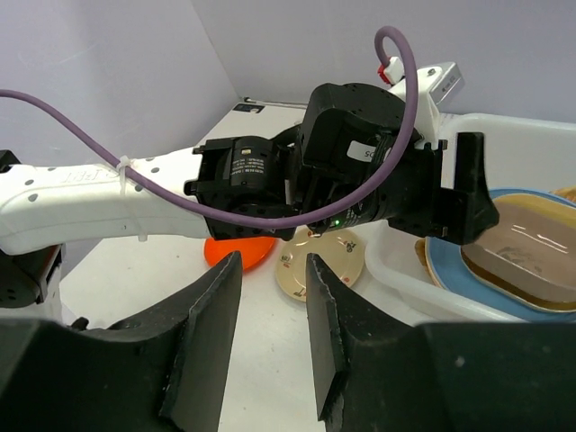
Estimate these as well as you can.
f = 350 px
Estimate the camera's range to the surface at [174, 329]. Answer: Approximately 7.0 centimetres.
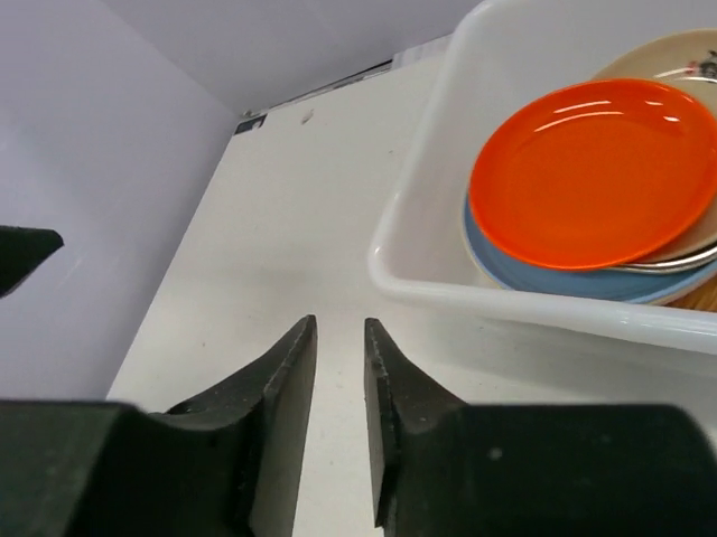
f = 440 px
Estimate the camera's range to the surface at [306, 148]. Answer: Approximately 75.4 centimetres.
